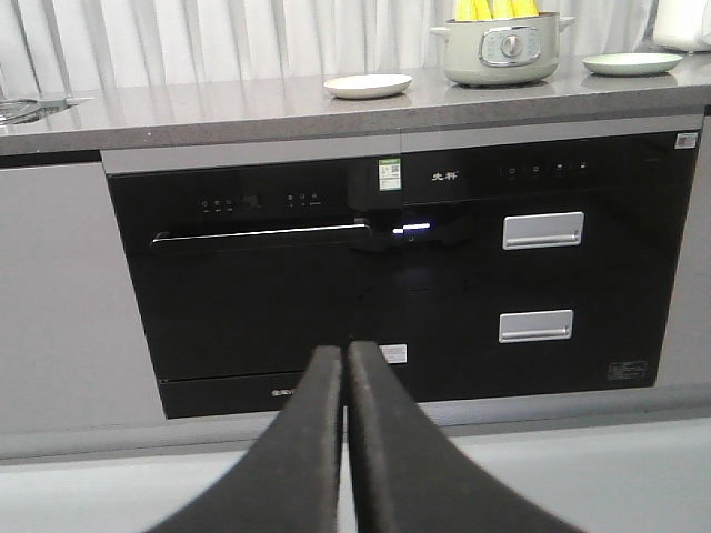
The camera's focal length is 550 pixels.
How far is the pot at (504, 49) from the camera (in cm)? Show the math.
Real size ≈ 22.9 cm
Edge pixels: (444, 55), (558, 45)
Size in the image = √((558 − 444)² + (55 − 45)²) = 114 px
Depth = focal length × real size / size in the image = 550 × 22.9 / 114 = 110.5 cm
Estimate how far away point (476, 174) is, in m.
1.104
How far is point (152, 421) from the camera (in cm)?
133.0
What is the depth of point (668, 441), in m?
1.298
